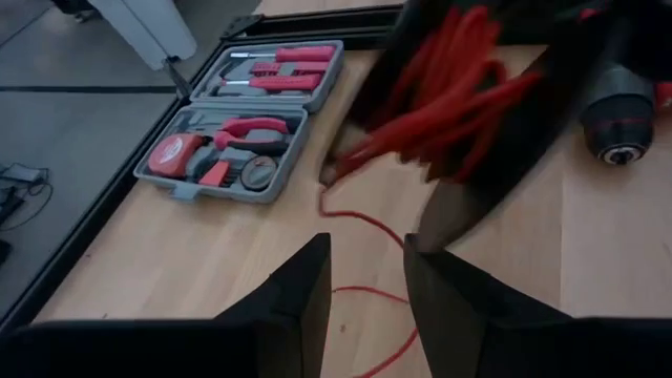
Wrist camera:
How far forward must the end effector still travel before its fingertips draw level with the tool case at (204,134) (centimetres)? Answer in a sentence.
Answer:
Projected onto the approach axis, the distance from the fingertips to the tool case at (204,134) comes to 32.3 cm.
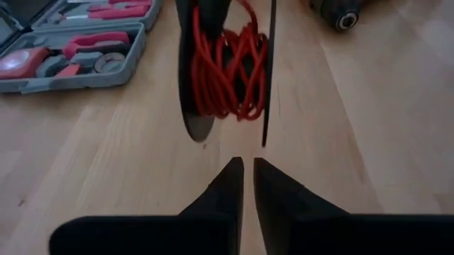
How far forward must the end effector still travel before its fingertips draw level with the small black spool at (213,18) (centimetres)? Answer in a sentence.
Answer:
Projected onto the approach axis, the distance from the fingertips to the small black spool at (213,18) comes to 0.7 cm.
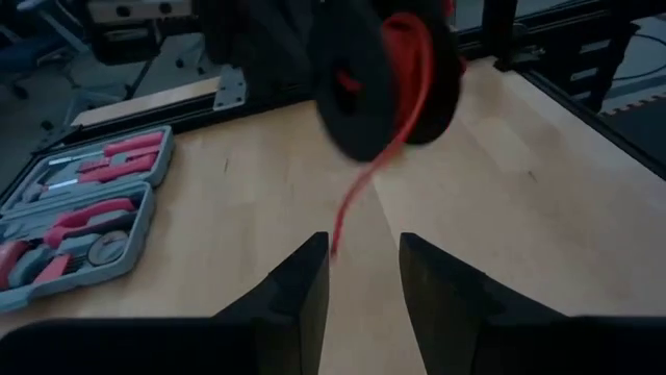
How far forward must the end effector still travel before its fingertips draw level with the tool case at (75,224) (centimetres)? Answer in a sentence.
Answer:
Projected onto the approach axis, the distance from the fingertips to the tool case at (75,224) comes to 24.9 cm.
